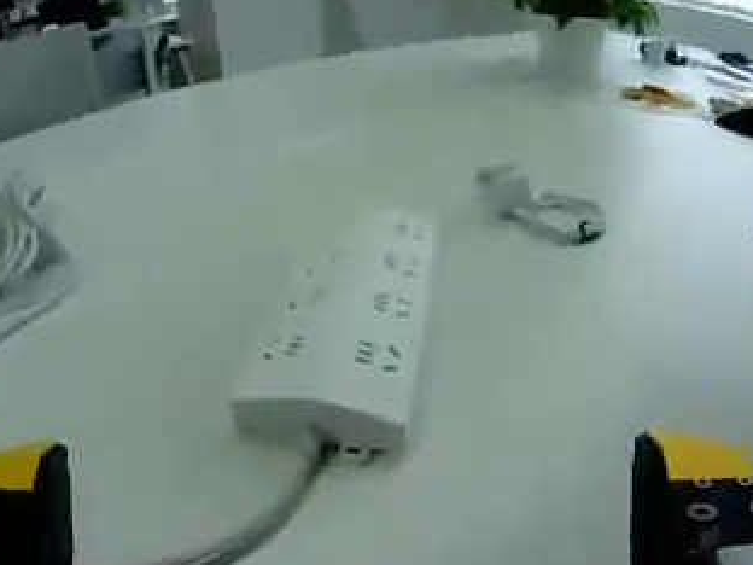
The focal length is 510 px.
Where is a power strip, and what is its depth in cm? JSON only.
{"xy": [329, 373], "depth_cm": 24.4}
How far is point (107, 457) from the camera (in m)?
0.233
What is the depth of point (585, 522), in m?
0.178
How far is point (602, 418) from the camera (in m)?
0.230
